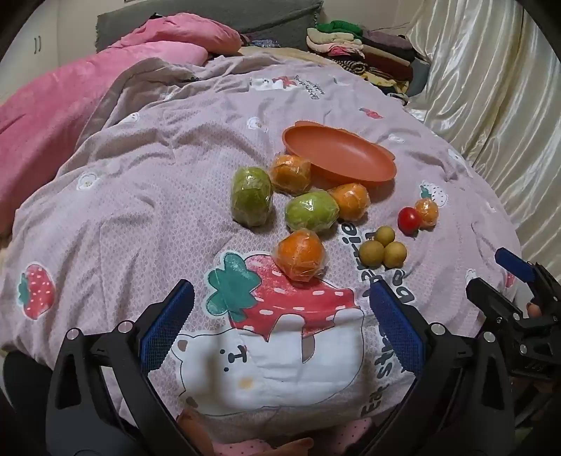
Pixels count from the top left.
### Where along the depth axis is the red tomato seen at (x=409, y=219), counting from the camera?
21.9 cm.

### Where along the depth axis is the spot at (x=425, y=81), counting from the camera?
118.6 cm.

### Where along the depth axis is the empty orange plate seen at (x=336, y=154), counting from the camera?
29.1 cm.

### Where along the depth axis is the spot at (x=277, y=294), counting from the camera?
16.2 cm.

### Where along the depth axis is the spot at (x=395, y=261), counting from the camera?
18.6 cm.

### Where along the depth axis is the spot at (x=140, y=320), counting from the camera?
6.7 cm.

